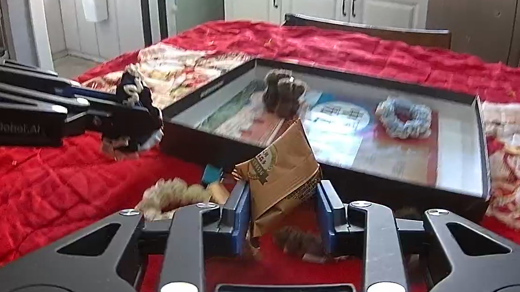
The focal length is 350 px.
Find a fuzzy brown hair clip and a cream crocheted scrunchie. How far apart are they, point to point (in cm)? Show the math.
Fuzzy brown hair clip: at (281, 91), depth ≈ 41.1 cm
Cream crocheted scrunchie: at (173, 190), depth ≈ 27.6 cm
Difference in the image plane ≈ 12.3 cm
Depth difference = 41.1 − 27.6 = 13.5 cm
Straight-line distance = √(difference in the image plane² + depth difference²) = √(12.3² + 13.5²) = 18.3 cm
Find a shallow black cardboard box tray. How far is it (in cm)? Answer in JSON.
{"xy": [483, 146], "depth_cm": 30.0}
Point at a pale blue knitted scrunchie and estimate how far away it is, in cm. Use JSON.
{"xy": [403, 115], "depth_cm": 39.6}
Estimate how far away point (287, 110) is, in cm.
41.6
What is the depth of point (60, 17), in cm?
321.8
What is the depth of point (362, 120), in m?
0.41
